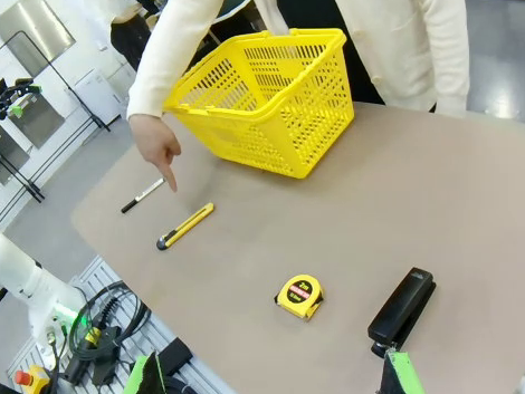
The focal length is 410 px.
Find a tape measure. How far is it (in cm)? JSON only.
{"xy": [301, 296], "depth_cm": 56.6}
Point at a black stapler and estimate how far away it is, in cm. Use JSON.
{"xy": [390, 329], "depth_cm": 44.9}
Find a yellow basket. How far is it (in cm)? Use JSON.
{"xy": [278, 97], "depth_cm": 59.2}
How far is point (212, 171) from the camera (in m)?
0.906
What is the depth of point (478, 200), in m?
0.546
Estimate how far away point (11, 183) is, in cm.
379.3
